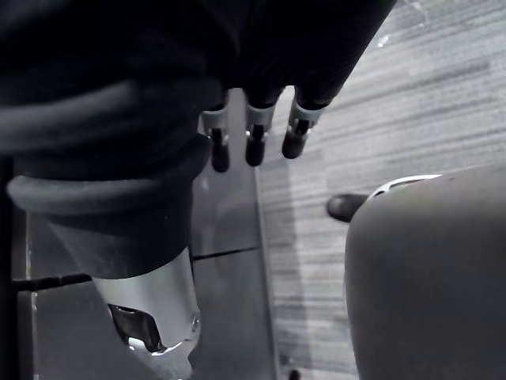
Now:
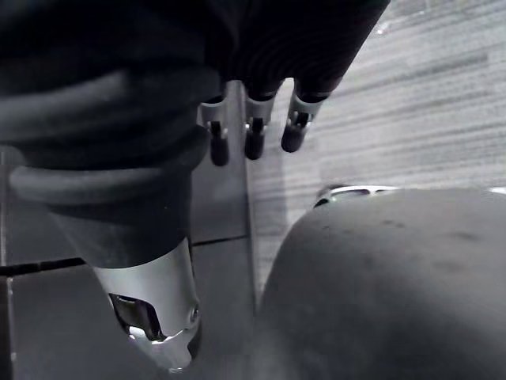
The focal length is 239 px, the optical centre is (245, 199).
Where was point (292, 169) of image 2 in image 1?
[298, 179]
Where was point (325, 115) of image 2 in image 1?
[329, 125]
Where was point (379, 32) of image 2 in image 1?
[380, 44]
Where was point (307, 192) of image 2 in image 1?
[315, 202]
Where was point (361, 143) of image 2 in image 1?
[367, 152]
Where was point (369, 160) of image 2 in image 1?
[376, 168]
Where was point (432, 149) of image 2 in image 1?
[440, 156]
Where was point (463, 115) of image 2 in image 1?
[468, 121]
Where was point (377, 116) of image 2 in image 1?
[382, 125]
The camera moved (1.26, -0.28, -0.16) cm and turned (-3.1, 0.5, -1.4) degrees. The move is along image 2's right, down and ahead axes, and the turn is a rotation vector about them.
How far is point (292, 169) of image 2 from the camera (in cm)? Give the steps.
Match in image 1: (298, 179)
Lens distortion: small
With the camera's turn undone = (298, 179) rotated by (3.1, -0.5, 1.4) degrees = (297, 167)
Shift in x = 297 − 292 = 5 px, too small to triangulate
Estimated depth ≈ 60.2 cm
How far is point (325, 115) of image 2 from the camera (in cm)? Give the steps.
Match in image 1: (329, 125)
Lens distortion: small
With the camera's turn undone = (329, 125) rotated by (3.1, -0.5, 1.4) degrees = (330, 113)
Shift in x = 330 − 325 = 5 px, too small to triangulate
Estimated depth ≈ 56.5 cm
